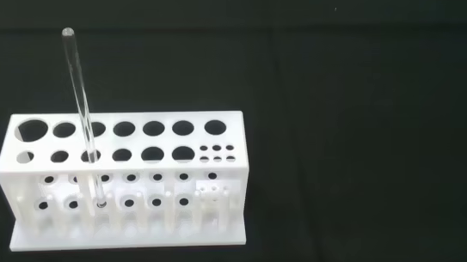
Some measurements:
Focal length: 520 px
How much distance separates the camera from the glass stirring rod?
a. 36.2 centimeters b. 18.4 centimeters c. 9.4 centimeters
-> a
